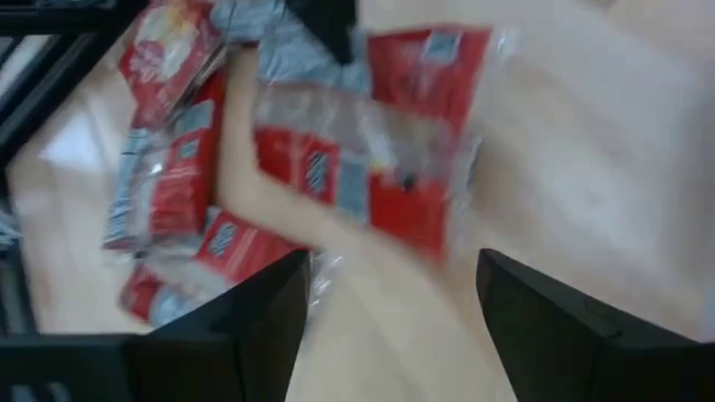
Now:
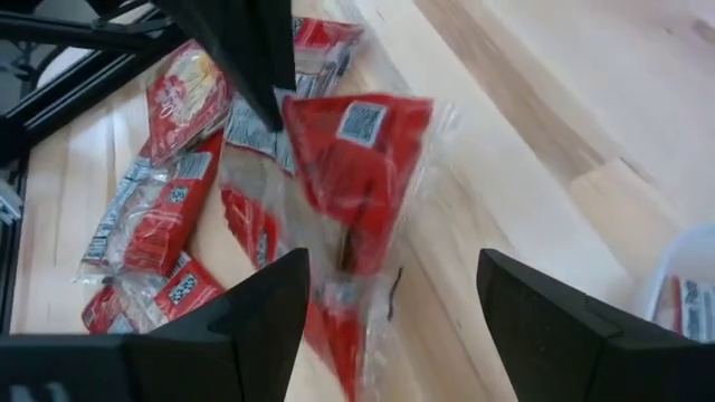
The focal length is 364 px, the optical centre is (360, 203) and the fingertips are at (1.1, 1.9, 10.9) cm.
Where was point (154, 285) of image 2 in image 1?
[189, 245]
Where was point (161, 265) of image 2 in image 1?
[191, 220]
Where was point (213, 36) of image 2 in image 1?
out of view
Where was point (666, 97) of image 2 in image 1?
out of view
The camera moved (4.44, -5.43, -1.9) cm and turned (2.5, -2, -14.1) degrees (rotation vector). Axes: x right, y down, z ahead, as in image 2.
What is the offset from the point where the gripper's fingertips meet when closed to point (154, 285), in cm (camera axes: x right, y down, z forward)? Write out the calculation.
Match in image 1: (189, 245)
Lens distortion: small
With the camera's turn undone = (189, 245) rotated by (-2.5, 2, 14.1) degrees = (197, 219)
Parallax in y = 219 - 285 = -66 px
Pixels from centre = 219 - 203 = 16 px
Depth = (focal length × move down - pixels from centre × move ahead) / parallax = (364 × (-5.43) - 16 × (-1.9)) / (-66) = (-1976.52 - (-30.4)) / (-66) = -1946.12 / (-66) = 29.5 cm
Right of the camera ≈ -16.9 cm
Down from the camera ≈ 6.7 cm
From the fingertips = (right, down, depth) - fingertips = (-16.9, 6.7, 29.5) - (1.1, 1.9, 10.9) = (-18.0, 4.8, 18.6) cm
Between the fingers? no
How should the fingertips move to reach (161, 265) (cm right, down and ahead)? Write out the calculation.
Match in image 1: (191, 220)
Lens distortion: small
With the camera's turn undone = (191, 220) rotated by (-2.5, 2, 14.1) degrees = (205, 196)
Parallax in y = 196 - 265 = -69 px
Pixels from centre = 196 - 203 = -7 px
Depth = (focal length × move down - pixels from centre × move ahead) / parallax = (364 × (-5.43) - (-7) × (-1.9)) / (-69) = (-1976.52 - 13.3) / (-69) = -1989.82 / (-69) = 28.8 cm
Right of the camera ≈ -15.9 cm
Down from the camera ≈ 4.9 cm
From the fingertips = (right, down, depth) - fingertips = (-15.9, 4.9, 28.8) - (1.1, 1.9, 10.9) = (-17.0, 3.0, 17.9) cm
Between the fingers? no
